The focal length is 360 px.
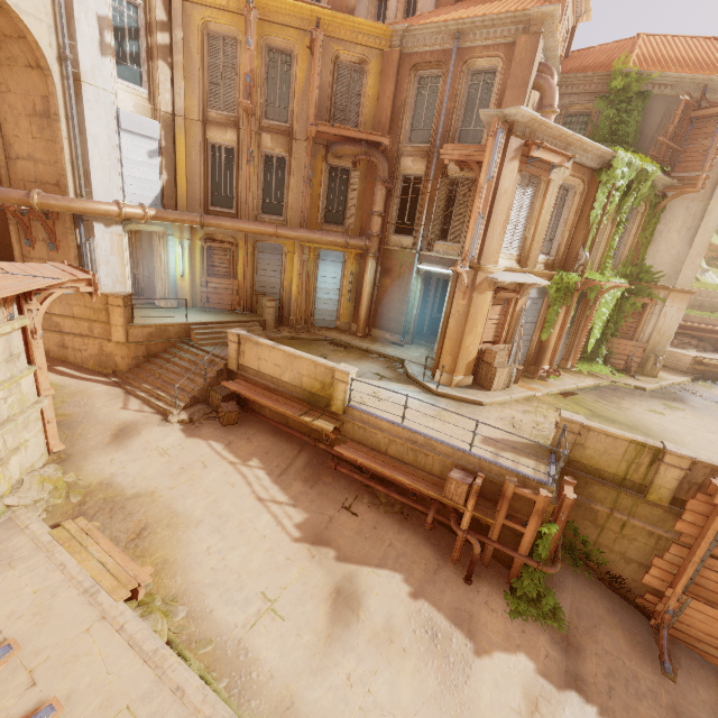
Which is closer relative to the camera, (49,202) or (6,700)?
(6,700)

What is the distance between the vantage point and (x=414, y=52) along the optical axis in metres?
14.8

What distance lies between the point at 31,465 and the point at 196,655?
656 centimetres

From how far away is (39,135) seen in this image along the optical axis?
12195mm

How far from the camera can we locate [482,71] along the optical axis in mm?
14102

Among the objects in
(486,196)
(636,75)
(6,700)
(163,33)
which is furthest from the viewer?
(636,75)

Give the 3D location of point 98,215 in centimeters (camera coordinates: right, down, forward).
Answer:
(-938, -515, 1291)

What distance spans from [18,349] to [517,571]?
1354 cm

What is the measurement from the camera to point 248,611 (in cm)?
781

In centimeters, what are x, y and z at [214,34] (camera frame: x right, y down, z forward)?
(-573, -1291, 1427)

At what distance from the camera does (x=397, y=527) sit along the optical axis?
10320 mm

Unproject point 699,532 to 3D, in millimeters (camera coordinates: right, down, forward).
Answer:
(8366, 4259, 8820)

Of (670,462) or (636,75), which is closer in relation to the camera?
(670,462)

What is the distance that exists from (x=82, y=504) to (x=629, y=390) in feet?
68.7

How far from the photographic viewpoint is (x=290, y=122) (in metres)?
15.7

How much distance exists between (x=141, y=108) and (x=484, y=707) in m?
20.9

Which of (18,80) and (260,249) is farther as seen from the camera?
(260,249)

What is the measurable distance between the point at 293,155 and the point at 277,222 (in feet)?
9.71

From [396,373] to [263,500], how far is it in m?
7.02

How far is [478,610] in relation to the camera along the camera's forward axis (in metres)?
8.83

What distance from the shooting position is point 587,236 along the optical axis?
569 inches

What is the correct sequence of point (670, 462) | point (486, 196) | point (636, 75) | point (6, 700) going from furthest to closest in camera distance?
point (636, 75), point (486, 196), point (670, 462), point (6, 700)

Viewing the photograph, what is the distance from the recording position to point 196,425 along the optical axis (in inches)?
483
